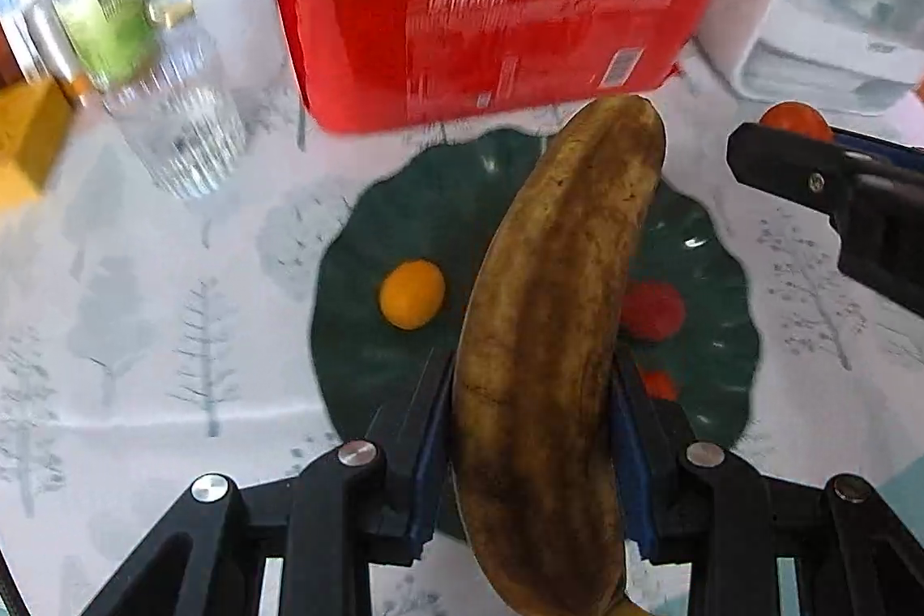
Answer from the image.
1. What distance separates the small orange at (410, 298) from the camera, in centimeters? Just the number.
23.9
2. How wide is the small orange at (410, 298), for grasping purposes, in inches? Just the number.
1.4
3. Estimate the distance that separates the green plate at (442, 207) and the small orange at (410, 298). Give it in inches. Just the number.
2.7
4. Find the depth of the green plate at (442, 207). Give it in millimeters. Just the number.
287
